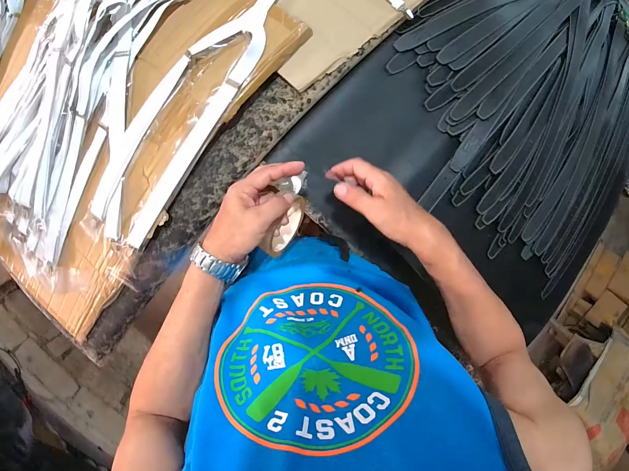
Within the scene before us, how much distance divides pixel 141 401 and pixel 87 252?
34.8cm

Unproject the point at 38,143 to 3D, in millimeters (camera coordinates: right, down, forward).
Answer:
(-487, -178, 368)

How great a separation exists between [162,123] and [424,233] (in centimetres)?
41.2

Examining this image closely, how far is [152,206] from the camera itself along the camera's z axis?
444 mm

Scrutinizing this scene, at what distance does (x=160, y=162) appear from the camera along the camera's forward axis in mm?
440

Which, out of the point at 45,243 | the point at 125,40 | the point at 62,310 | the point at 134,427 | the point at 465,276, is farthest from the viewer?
the point at 62,310

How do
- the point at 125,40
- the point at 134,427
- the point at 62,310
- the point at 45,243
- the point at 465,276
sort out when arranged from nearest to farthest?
1. the point at 134,427
2. the point at 465,276
3. the point at 125,40
4. the point at 45,243
5. the point at 62,310

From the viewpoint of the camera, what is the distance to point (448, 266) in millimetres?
331

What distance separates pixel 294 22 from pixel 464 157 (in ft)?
1.233

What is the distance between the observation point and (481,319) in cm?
32.4

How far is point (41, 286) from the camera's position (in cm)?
46.8

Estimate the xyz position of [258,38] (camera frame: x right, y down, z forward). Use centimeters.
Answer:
(-7.6, -30.5, 39.8)

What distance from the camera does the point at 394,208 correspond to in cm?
33.6

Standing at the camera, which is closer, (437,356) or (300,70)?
(437,356)

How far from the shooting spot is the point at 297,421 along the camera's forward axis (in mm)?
195

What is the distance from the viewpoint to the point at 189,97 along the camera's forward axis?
1.375 ft

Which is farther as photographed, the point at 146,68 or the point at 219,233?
the point at 146,68

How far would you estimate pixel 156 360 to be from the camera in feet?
0.965

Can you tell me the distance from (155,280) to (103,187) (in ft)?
0.666

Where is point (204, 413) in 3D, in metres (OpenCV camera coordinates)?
(-0.085, 0.144, 0.206)

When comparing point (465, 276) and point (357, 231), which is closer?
point (465, 276)

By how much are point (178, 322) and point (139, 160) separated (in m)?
0.289

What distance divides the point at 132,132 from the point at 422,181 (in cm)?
50.5
